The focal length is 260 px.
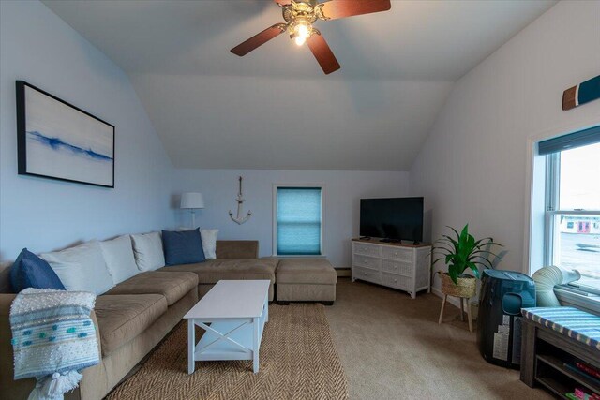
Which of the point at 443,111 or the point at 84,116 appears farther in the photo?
the point at 443,111

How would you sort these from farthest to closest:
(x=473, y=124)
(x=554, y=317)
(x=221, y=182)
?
1. (x=221, y=182)
2. (x=473, y=124)
3. (x=554, y=317)

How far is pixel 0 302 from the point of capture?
1316 millimetres

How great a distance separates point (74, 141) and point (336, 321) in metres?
3.00

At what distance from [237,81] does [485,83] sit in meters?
2.76

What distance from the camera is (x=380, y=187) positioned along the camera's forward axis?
181 inches

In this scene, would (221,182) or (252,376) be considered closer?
(252,376)

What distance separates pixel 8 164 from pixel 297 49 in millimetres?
2485

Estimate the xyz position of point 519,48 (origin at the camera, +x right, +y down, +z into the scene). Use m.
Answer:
(1.95, -1.35, 2.30)

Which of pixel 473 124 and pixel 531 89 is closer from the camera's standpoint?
pixel 531 89

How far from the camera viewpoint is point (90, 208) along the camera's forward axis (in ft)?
8.32

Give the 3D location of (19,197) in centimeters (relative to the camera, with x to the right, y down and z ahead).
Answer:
(-200, -2, 185)

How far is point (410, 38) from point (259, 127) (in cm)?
219

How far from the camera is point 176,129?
3777 millimetres

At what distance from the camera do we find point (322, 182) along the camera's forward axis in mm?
4562

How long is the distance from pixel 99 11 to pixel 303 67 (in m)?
1.85

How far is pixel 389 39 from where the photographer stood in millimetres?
2387

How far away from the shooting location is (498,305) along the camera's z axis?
1.96 m

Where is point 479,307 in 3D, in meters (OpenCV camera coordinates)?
(1.49, 0.89, 2.15)

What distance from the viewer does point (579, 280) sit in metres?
1.91

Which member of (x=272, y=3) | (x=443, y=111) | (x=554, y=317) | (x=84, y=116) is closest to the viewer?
(x=554, y=317)

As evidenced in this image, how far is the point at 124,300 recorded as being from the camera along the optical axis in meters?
1.95

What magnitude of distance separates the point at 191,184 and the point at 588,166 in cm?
470
